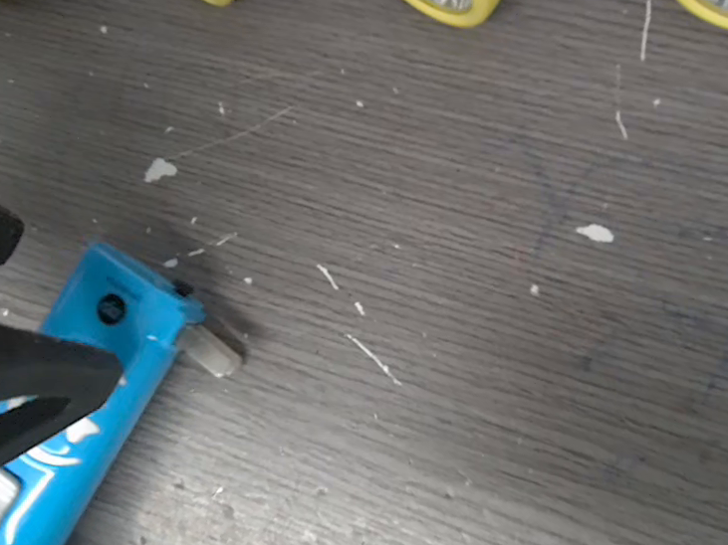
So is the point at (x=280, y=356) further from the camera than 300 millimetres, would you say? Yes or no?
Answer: no
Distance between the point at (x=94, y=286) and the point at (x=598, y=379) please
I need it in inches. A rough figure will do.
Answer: 6 inches
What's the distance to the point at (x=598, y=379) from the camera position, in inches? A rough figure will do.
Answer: 7 inches
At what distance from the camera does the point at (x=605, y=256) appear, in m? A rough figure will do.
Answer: 0.19 metres
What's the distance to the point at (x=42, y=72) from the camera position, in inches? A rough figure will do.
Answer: 9 inches
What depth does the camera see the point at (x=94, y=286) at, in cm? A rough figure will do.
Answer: 18 centimetres
